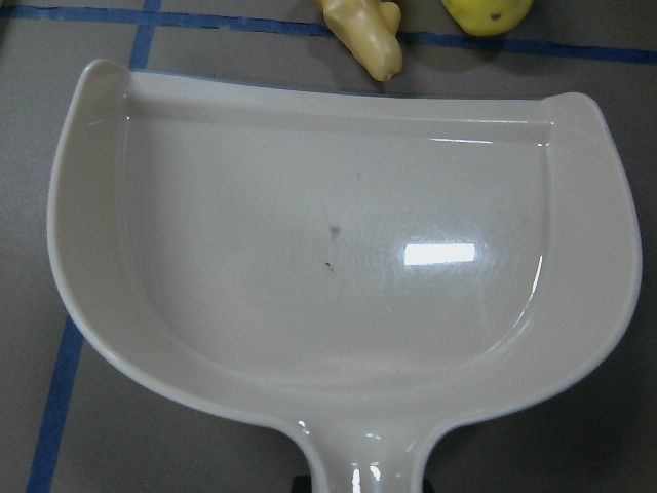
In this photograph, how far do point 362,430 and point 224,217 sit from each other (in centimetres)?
11.5

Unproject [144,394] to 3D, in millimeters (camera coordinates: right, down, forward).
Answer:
(-81, 64, 210)

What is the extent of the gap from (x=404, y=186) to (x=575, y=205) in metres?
0.080

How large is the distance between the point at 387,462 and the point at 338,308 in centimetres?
7.3

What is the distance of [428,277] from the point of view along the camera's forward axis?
0.218m

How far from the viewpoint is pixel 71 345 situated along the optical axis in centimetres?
21.5

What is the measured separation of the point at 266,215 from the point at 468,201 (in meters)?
0.097

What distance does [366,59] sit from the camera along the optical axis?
0.245 m

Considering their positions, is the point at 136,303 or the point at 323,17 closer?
the point at 136,303

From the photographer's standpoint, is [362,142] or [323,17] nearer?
[362,142]

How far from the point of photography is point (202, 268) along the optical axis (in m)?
0.215

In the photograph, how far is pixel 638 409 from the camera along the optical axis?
21.2cm

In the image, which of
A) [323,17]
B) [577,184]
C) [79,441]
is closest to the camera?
[79,441]

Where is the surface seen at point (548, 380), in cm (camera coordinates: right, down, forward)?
(8.1, 4.9, 17.6)

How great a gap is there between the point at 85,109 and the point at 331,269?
0.441 feet

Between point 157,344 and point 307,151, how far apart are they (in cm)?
11.2

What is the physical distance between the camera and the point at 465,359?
20.7 cm

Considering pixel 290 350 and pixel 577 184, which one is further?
pixel 577 184

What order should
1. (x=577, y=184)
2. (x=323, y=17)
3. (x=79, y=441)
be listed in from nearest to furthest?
(x=79, y=441) → (x=577, y=184) → (x=323, y=17)

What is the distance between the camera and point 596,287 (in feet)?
0.653

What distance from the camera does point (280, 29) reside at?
0.886 feet

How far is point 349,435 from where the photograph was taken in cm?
16.0

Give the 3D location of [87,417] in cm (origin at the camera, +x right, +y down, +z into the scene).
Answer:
(-10.4, 7.3, 20.6)
